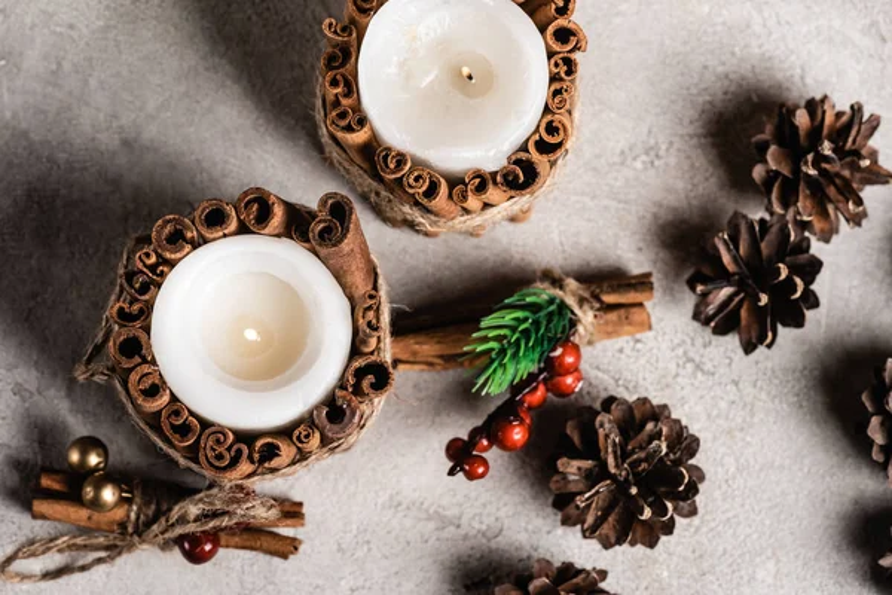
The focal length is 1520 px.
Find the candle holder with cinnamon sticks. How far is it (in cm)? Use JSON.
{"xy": [162, 402], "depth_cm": 49.9}
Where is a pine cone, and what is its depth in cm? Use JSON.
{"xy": [626, 473], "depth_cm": 55.6}
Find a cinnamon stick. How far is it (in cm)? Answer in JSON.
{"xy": [118, 518], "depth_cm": 55.5}
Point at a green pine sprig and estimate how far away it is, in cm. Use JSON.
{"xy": [518, 338], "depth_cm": 54.7}
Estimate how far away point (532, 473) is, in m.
0.58
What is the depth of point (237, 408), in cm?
50.1
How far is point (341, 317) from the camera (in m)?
0.51
